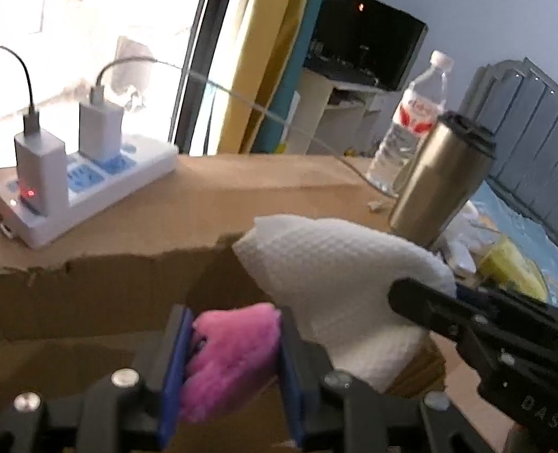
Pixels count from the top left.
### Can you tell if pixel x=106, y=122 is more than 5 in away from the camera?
yes

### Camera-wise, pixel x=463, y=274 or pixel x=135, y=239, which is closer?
pixel x=135, y=239

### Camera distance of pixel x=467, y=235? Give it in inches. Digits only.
17

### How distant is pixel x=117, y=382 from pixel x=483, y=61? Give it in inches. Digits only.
90

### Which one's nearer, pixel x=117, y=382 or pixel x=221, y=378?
pixel x=117, y=382

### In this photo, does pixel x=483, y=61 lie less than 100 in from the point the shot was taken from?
yes

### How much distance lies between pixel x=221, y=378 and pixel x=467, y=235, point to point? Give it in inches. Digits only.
18

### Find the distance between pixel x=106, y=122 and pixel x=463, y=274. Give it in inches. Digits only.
17

